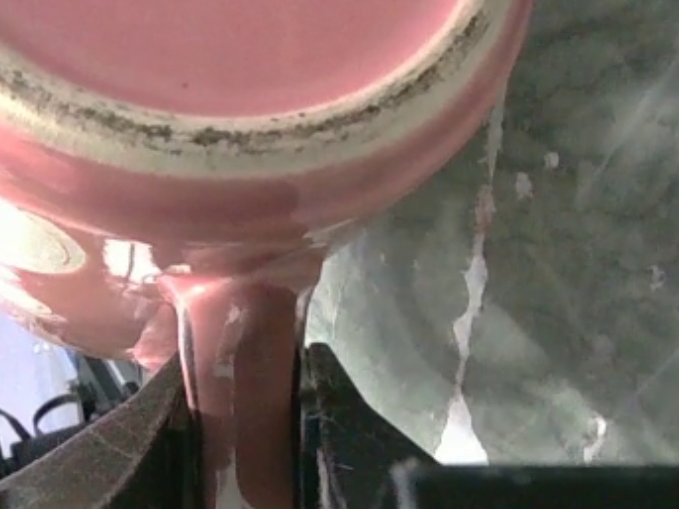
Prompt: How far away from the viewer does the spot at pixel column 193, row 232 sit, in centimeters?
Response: I'd estimate 7.7 centimeters.

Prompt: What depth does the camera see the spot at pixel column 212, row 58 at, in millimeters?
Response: Its depth is about 76 millimeters.

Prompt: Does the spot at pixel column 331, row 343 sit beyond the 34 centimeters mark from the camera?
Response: Nope.

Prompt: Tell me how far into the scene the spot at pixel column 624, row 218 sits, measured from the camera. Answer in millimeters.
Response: Approximately 127 millimeters.

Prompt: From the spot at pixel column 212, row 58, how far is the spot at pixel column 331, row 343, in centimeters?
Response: It's about 15.1 centimeters.

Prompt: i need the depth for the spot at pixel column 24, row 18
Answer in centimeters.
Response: 7.1 centimeters, roughly.

